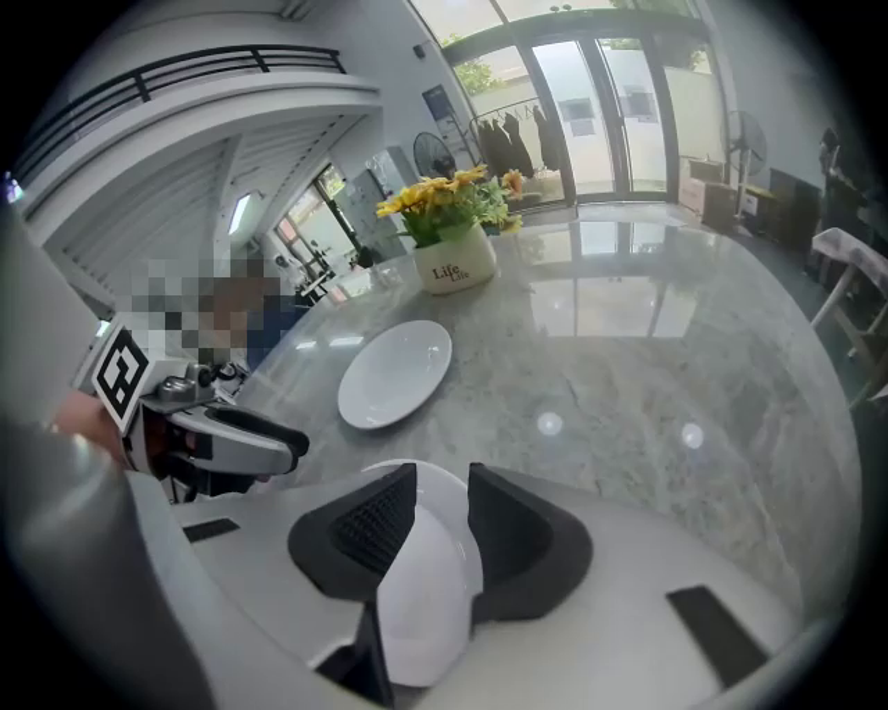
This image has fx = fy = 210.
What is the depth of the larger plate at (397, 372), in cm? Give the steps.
Actual size: about 15.1 cm
Opposite edges: (346, 422), (442, 327)
Apparent size = sqrt((442 - 346)^2 + (422 - 327)^2) = 135 px
Depth = focal length * actual size / apparent size = 210 * 15.1 / 135 = 23.5 cm
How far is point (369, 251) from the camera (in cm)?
333.8
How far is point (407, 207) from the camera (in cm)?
24.4
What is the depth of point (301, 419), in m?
0.262
